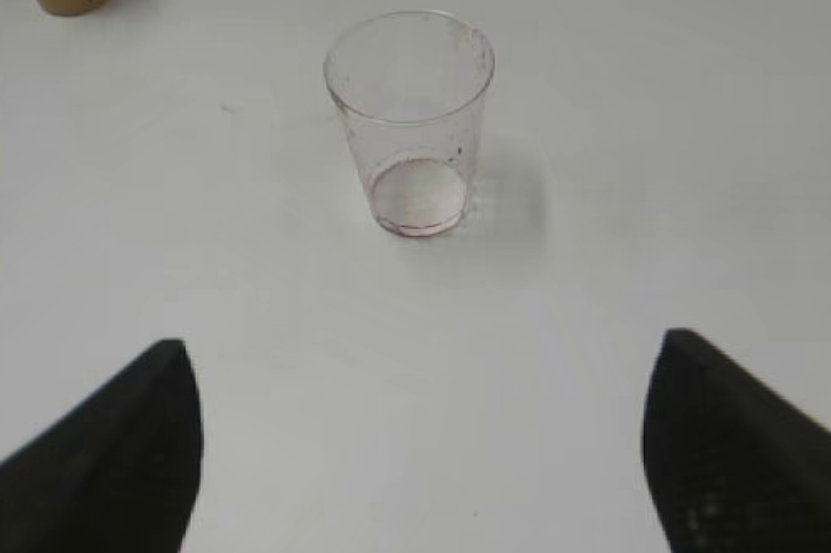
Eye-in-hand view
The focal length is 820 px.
How distant is the cup from the gripper fingertips? Use inches. Answer: Close to 11.8 inches.
